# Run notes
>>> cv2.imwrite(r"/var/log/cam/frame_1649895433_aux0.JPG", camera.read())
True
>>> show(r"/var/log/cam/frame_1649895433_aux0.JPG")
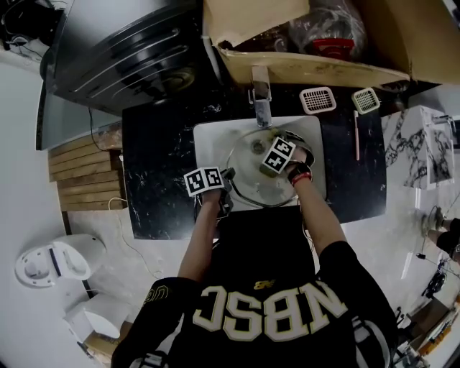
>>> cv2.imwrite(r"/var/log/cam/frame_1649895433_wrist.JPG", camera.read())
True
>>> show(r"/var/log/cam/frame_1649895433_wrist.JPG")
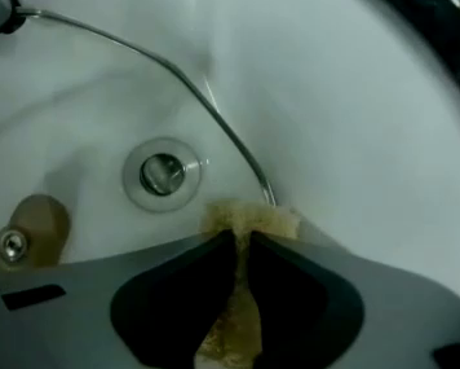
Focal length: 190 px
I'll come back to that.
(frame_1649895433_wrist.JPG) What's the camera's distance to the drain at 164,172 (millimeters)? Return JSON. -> {"value_mm": 152}
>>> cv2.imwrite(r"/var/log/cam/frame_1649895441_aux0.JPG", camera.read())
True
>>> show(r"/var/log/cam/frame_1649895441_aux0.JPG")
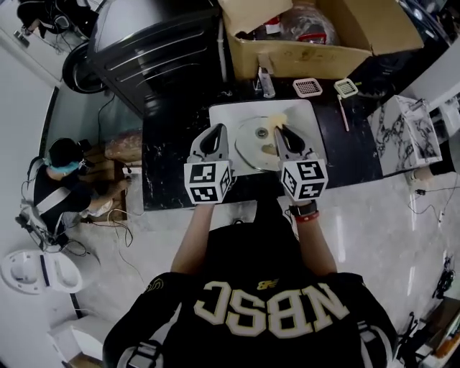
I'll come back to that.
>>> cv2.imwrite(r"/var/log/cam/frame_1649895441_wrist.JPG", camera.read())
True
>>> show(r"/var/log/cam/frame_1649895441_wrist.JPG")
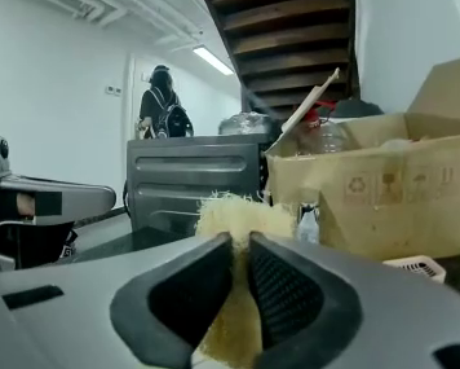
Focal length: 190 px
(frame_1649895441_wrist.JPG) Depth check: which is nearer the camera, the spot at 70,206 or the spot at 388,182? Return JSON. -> {"value": "spot at 70,206"}
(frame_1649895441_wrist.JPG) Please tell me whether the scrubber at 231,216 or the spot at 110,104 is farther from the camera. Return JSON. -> {"value": "spot at 110,104"}
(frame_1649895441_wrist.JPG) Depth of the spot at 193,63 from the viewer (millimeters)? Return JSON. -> {"value_mm": 2945}
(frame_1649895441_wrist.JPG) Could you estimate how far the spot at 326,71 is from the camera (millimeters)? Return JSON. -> {"value_mm": 1749}
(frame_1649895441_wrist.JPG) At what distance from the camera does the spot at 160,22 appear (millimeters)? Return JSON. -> {"value_mm": 1793}
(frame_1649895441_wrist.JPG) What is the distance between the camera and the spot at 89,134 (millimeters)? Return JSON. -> {"value_mm": 1823}
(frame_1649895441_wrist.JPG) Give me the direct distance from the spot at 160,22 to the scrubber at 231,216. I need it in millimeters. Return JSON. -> {"value_mm": 2700}
